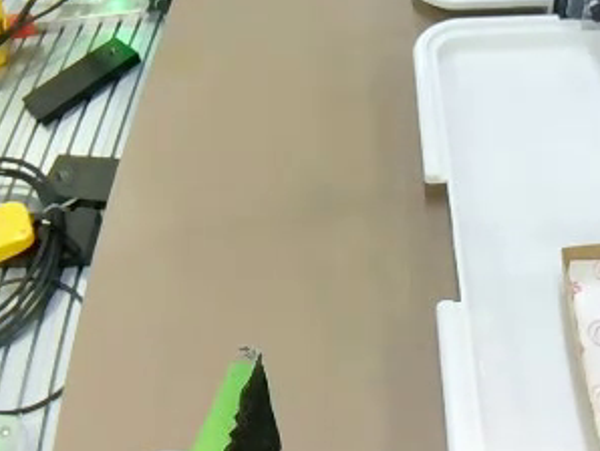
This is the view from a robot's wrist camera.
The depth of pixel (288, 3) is 68 centimetres.
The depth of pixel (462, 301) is 43 centimetres.
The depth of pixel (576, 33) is 57 centimetres.
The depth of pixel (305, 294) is 47 centimetres.
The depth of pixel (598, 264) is 42 centimetres.
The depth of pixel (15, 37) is 94 centimetres.
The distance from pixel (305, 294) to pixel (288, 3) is 33 centimetres.
